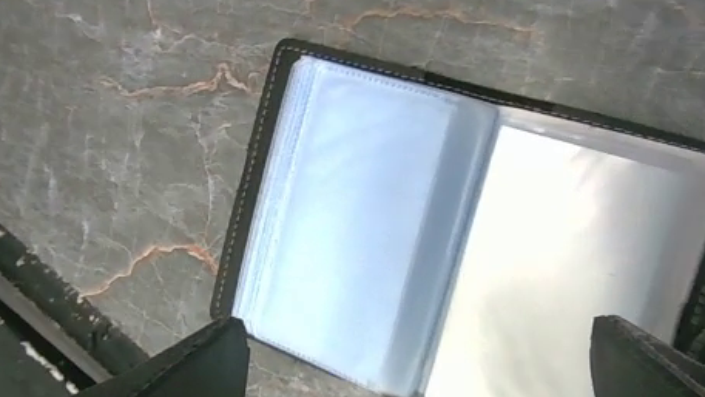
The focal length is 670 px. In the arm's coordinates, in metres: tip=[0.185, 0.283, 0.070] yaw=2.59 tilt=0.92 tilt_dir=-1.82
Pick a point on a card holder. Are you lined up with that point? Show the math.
Card holder: at (466, 217)
Going straight down, the gripper lands at: (486, 307)
Error right in the picture ≈ -0.006 m
Error up in the picture ≈ 0.027 m
Picture right, in the arm's axes = (cos(yaw), sin(yaw)) = (cos(2.59), sin(2.59)) = (-0.852, 0.524)
Picture up, in the arm's axes = (-sin(yaw), cos(yaw)) = (-0.524, -0.852)
Move = error right · picture right + error up · picture up = -0.006 · (-0.852, 0.524) + 0.027 · (-0.524, -0.852) = (-0.009, -0.026) m
New position = tip + move = (0.185, 0.283) + (-0.009, -0.026) = (0.176, 0.257) m
Distance to move = √((-0.009)² + (-0.026)²) = 0.028 m
Lined up (within 0.02 m)? 0.028 ≥ 0.02, so no
